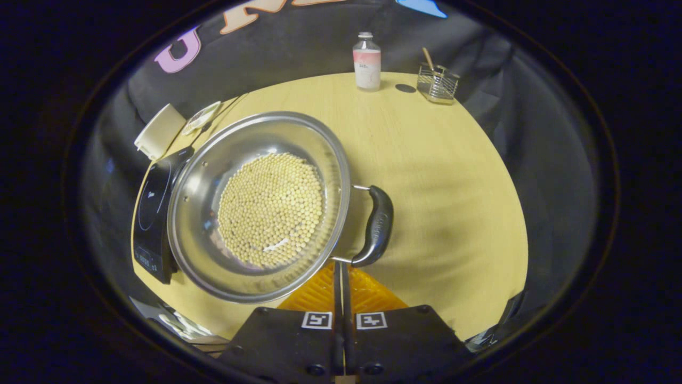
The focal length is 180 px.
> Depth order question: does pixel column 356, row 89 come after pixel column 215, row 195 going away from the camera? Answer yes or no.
yes
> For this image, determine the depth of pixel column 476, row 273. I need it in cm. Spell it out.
sixteen centimetres
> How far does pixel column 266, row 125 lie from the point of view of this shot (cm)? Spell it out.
twenty-two centimetres
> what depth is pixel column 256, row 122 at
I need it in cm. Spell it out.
twenty-one centimetres
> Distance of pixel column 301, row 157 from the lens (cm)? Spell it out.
twenty-five centimetres
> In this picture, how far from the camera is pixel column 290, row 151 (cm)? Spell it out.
twenty-five centimetres
